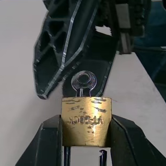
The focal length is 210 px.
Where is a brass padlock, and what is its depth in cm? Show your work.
Position in the image: (85, 121)
Endpoints: (85, 145), (86, 97)
Size in pixels = √((86 - 85)² + (145 - 97)²) = 48 px
True size ≈ 2.3 cm
Distance from the camera = focal length × true size / size in pixels = 210 × 2.3 / 48 = 10.1 cm
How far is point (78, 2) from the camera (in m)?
0.10
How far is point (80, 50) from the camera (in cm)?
9.5
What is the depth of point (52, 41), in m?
0.10
